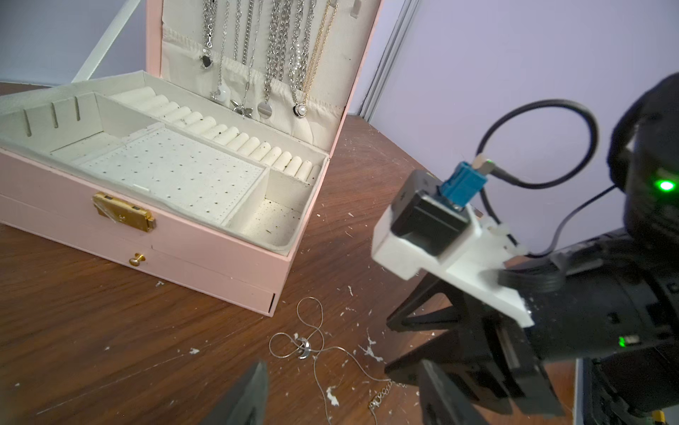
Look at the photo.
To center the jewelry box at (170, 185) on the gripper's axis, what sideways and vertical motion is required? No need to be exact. 14 cm left, 3 cm up
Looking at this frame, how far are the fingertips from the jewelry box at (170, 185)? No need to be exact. about 19 cm
